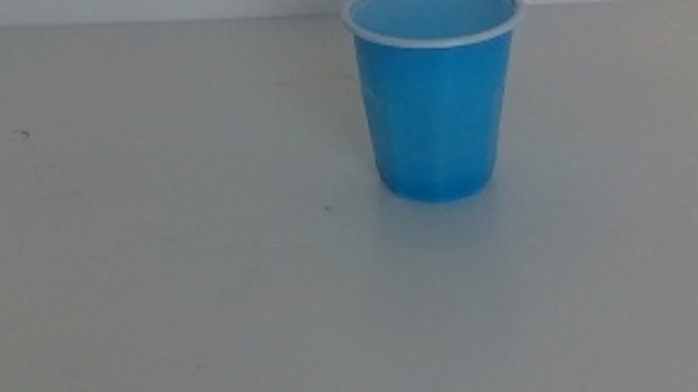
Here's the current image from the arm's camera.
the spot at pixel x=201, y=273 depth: 0.416 meters
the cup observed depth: 0.407 meters
